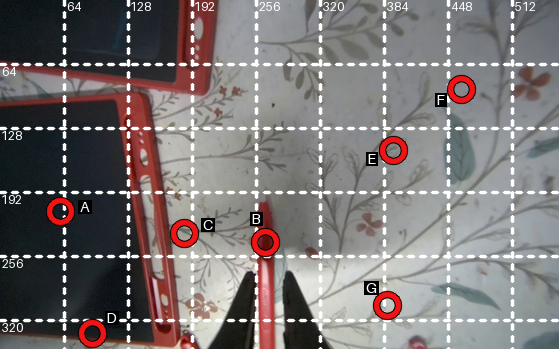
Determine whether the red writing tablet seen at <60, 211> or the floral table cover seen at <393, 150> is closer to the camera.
the floral table cover
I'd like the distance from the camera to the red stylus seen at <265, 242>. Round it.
10 cm
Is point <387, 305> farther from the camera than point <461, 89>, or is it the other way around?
point <387, 305>
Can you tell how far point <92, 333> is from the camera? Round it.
13 cm
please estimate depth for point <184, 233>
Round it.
11 cm
